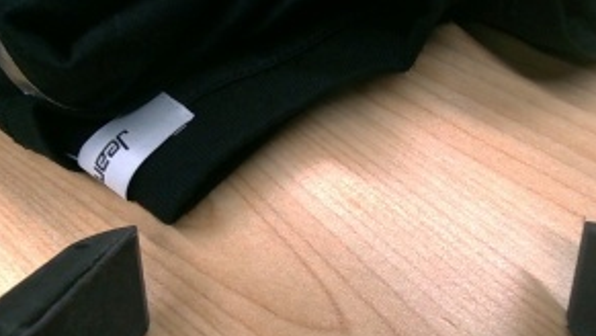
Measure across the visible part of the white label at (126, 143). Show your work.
True span ≈ 2.5 cm
Endpoints: (98, 177), (169, 94)
Span in the image = sqrt((169 - 98)^2 + (177 - 94)^2) = 109 px
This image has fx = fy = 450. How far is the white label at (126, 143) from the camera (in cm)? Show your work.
Distance = focal length * true span / span in the image = 450 * 2.5 / 109 = 10.3 cm
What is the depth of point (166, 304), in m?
0.098
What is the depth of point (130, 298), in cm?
7.7
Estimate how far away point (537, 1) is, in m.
0.106
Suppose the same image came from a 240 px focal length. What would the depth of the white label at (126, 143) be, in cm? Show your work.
Distance = focal length * true span / span in the image = 240 * 2.5 / 109 = 5.5 cm
